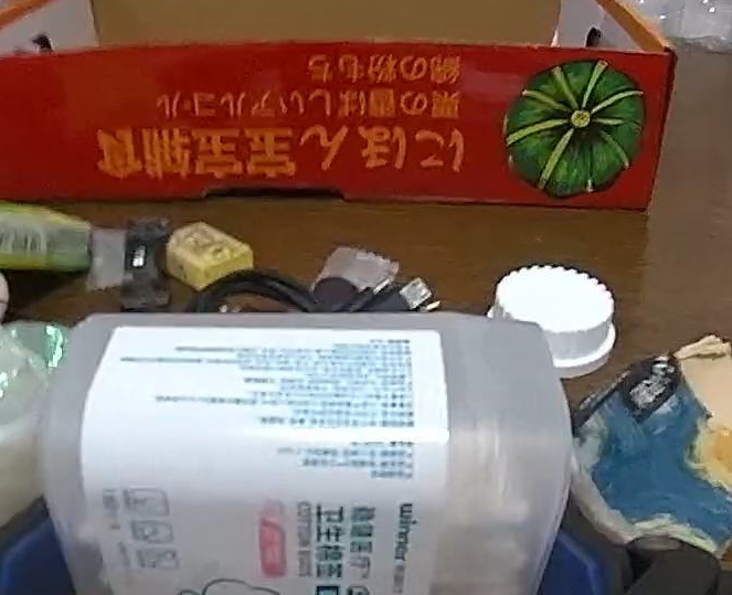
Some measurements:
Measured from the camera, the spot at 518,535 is 4.3 inches away.
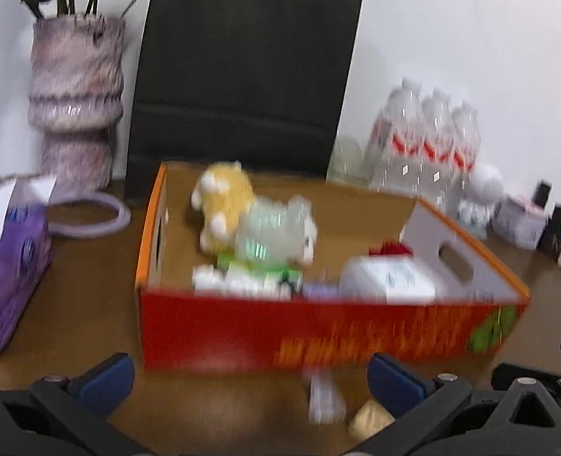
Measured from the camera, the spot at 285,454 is 7.3 inches away.
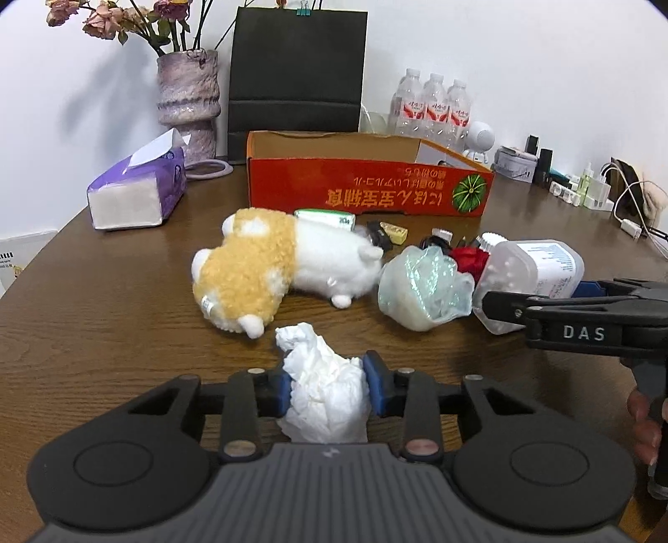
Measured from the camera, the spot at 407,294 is 7.4 inches away.
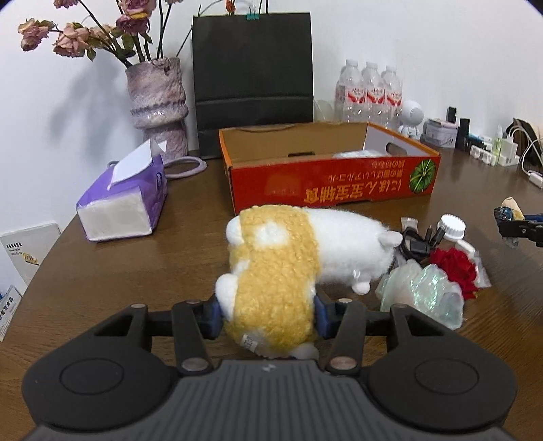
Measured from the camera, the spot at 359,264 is 6.1 inches away.
